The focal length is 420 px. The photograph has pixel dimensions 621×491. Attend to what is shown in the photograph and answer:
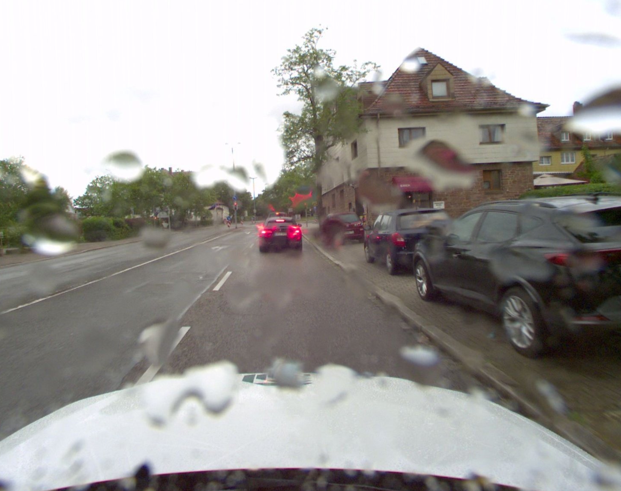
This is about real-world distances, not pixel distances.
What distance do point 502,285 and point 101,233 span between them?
113ft

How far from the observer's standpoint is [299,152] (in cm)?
2562

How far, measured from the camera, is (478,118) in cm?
2399

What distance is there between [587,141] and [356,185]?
39.3 metres

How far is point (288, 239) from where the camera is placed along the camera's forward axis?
1745 centimetres

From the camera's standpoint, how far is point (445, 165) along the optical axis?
24.2 m

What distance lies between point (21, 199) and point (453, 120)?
7036cm

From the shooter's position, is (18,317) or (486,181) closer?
(18,317)

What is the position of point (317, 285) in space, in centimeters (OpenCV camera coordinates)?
(10, 85, 924)

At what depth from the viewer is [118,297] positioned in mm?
7700

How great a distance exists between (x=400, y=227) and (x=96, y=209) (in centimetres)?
6709

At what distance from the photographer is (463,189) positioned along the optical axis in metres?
24.4

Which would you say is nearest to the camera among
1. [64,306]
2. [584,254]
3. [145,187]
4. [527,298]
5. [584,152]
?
[584,254]

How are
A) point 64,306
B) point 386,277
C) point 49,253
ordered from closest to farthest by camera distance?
1. point 64,306
2. point 386,277
3. point 49,253

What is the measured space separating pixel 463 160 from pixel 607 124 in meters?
41.2

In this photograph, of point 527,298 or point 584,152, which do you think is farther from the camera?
point 584,152

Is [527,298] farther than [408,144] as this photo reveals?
No

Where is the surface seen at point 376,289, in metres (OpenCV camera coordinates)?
(1.20, 0.80, 8.10)

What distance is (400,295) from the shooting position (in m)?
7.48

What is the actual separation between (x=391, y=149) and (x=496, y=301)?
20000 mm

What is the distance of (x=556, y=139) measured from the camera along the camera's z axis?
5195 centimetres

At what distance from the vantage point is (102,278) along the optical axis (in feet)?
33.8

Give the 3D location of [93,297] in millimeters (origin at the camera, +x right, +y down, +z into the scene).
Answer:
(-4227, 983, 7750)
